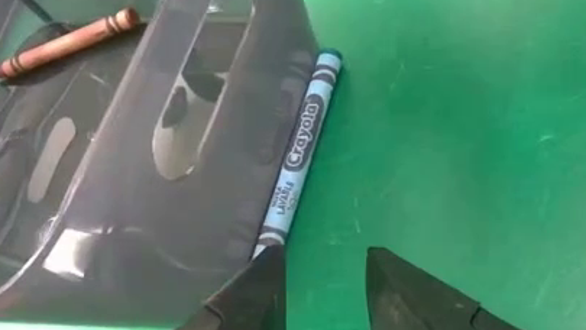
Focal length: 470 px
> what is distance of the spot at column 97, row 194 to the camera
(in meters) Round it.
Approximately 0.09 meters.
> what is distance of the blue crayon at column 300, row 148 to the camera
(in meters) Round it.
Approximately 0.16 meters.
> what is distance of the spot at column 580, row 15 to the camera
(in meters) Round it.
Approximately 0.15 meters.
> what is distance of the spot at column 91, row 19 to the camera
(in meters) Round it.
Approximately 0.24 meters.
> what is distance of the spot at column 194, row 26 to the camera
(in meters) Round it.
Approximately 0.11 meters.
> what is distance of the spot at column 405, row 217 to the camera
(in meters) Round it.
Approximately 0.14 meters.
